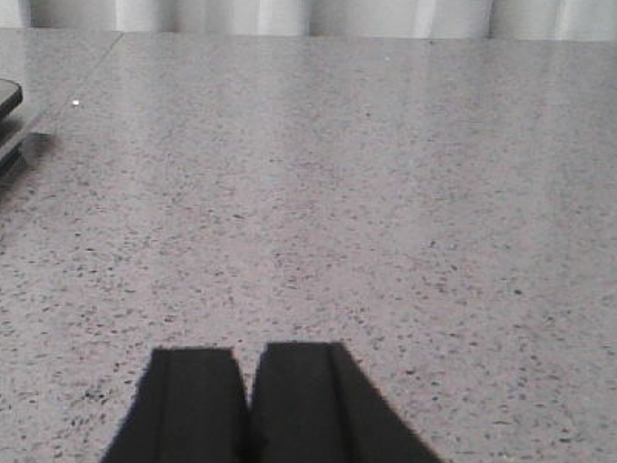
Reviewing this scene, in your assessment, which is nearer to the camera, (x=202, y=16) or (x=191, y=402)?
(x=191, y=402)

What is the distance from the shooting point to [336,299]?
0.985 ft

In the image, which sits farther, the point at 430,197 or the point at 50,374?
the point at 430,197

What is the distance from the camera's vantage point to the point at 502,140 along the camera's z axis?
46.5 centimetres

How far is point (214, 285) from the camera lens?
0.303 metres

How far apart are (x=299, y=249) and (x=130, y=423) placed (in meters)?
0.247

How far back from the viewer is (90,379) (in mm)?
247

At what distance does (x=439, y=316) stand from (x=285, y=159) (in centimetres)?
15.9

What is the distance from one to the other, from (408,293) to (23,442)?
0.155m

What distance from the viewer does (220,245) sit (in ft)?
1.088

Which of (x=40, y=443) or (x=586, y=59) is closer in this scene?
(x=40, y=443)

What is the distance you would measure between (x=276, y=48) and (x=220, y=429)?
58.0 centimetres

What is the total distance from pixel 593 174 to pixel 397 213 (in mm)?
124

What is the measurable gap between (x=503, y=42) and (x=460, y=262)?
406mm

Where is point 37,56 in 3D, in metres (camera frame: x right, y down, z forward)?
(-0.218, -0.141, 0.589)

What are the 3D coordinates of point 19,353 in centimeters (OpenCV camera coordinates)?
(-10.0, 4.2, 25.6)

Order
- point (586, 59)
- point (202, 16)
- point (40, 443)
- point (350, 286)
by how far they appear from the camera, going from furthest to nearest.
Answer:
point (202, 16) > point (586, 59) > point (350, 286) > point (40, 443)

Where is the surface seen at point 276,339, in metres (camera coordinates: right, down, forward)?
(-0.012, 0.038, 0.273)

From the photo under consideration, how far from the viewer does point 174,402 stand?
9.2 centimetres

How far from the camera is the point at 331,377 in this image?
0.099 meters

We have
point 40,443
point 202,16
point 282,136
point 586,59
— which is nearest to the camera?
point 40,443

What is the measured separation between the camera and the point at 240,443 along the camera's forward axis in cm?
8.7

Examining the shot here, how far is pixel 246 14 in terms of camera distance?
690mm
